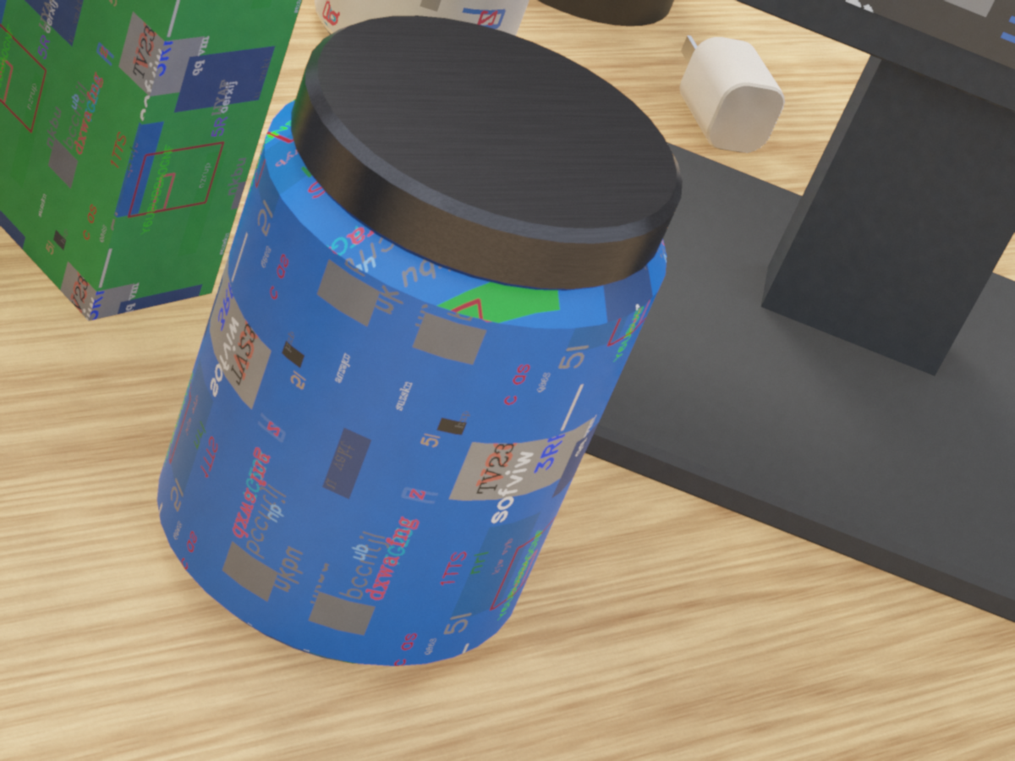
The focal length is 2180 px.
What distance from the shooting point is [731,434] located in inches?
22.79

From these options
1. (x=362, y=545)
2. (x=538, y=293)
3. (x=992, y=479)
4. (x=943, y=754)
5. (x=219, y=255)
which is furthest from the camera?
(x=992, y=479)

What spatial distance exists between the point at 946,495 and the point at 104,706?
0.823ft

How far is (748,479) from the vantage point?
56.5cm

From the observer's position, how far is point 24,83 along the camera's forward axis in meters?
0.540

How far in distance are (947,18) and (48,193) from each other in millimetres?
236

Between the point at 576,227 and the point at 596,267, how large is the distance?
0.43 inches

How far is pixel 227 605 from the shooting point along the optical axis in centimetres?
46.8

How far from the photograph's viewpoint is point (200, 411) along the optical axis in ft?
1.519

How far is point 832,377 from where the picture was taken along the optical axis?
0.619 m

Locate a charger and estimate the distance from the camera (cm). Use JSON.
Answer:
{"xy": [730, 93], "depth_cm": 71.6}

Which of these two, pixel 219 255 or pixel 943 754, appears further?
pixel 219 255

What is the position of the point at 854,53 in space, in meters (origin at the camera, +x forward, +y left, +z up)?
(0.831, -0.132, 0.125)

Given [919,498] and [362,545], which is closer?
[362,545]

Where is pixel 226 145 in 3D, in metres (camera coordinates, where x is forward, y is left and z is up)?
(0.534, 0.069, 0.058)

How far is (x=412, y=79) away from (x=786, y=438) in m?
0.190

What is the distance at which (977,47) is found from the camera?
57.2cm

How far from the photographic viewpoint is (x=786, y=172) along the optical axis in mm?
733
